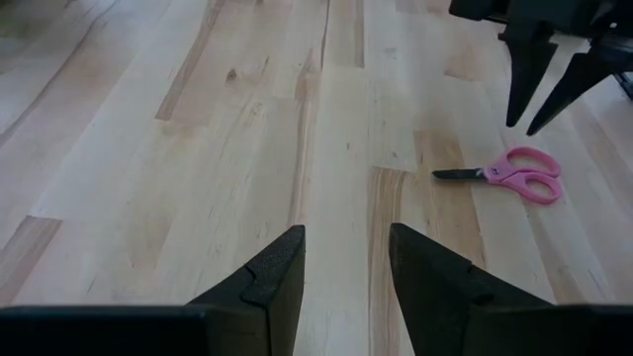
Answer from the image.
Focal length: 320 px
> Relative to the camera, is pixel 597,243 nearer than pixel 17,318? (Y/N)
N
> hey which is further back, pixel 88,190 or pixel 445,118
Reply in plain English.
I'd go with pixel 445,118.
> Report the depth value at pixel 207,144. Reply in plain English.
It's about 24.7 cm away.
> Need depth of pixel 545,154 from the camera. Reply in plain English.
28.6 cm or so.
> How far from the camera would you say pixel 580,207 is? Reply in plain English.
That's 26.3 cm.
